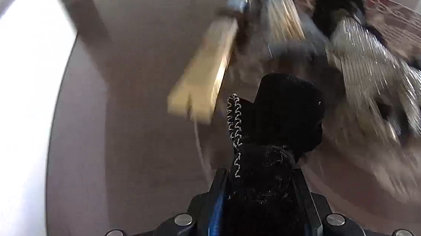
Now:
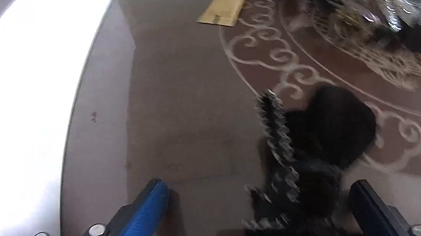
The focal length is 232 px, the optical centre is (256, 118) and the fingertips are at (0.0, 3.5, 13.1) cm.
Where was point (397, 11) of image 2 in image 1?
[420, 102]
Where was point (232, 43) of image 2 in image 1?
[208, 145]
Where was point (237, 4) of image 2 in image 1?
[216, 81]
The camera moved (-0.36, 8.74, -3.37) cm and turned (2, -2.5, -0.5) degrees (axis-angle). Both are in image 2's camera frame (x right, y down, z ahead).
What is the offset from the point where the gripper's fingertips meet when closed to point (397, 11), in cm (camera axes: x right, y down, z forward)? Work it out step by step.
Match in image 1: (420, 102)
Lens distortion: too large to triangulate
Depth ≈ 15.5 cm
Right of the camera ≈ 11.9 cm
Down from the camera ≈ -9.1 cm
From the fingertips = (right, down, depth) - fingertips = (11.9, -9.1, 15.5) - (0.0, 3.5, 13.1) = (11.9, -12.6, 2.4) cm
Between the fingers? no
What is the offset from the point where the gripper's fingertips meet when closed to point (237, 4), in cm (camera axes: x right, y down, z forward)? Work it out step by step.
Match in image 1: (216, 81)
Lens distortion: too large to triangulate
Depth ≈ 20.1 cm
Right of the camera ≈ -1.8 cm
Down from the camera ≈ -10.9 cm
From the fingertips = (right, down, depth) - fingertips = (-1.8, -10.9, 20.1) - (0.0, 3.5, 13.1) = (-1.8, -14.4, 7.0) cm
Between the fingers? no
